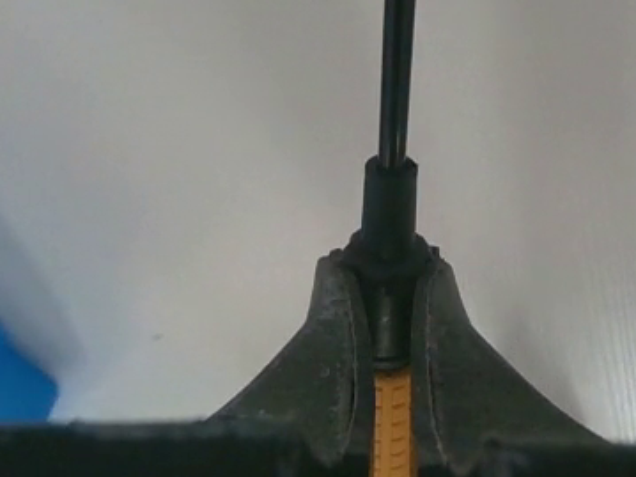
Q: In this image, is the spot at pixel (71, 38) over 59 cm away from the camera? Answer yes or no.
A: No.
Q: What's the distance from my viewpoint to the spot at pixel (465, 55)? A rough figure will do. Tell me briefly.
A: Roughly 32 cm from the viewpoint.
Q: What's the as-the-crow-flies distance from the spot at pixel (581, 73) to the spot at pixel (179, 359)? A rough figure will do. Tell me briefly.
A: They're about 25 cm apart.
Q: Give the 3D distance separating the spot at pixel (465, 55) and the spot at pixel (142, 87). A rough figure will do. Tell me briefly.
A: Around 14 cm.
